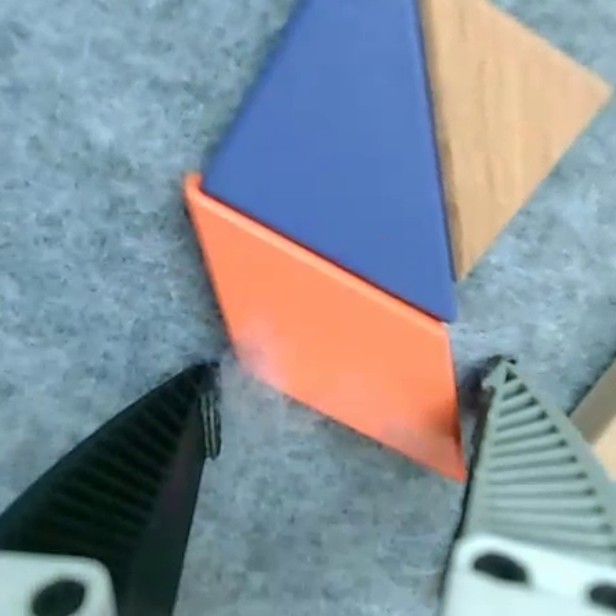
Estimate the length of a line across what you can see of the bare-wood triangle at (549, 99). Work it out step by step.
Real span ≈ 2.3 cm
Edges: (436, 116), (611, 91)
Span in pixels = √((611 − 436)² + (116 − 91)²) = 177 px
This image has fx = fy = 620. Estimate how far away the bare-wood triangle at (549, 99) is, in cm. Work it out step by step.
Distance from the camera = focal length × real span / span in pixels = 620 × 2.3 / 177 = 8.1 cm
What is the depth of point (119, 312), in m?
0.108
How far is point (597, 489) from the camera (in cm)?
8.5
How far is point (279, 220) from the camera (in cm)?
9.5
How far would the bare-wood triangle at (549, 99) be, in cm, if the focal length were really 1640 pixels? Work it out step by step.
Distance from the camera = focal length × real span / span in pixels = 1640 × 2.3 / 177 = 21.3 cm
